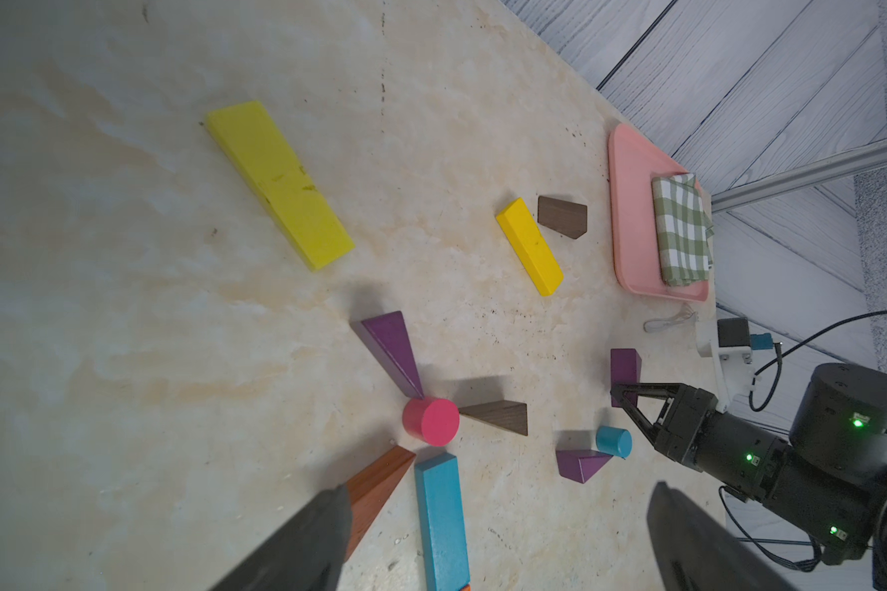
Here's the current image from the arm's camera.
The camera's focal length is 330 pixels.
### Which side edge of the image is the long yellow bar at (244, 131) not nearer to than the pink cylinder at (430, 415), right or left?
right

### If the picture were mirrored top-to-bottom, would the pink cylinder at (430, 415) then sit nearer the bottom edge than the long yellow bar?
no

### In a left-to-right mirrored copy of this picture, which half holds the long yellow bar: left or right?
right

### A scanner reads this picture one horizontal line at a time, beginning with the top line. Which of the pink cylinder at (430, 415) or the long yellow bar does it reach first?
the long yellow bar

### If the gripper and the pink cylinder at (430, 415) were listed in the camera's left-to-right order, would the pink cylinder at (430, 415) come first?
yes

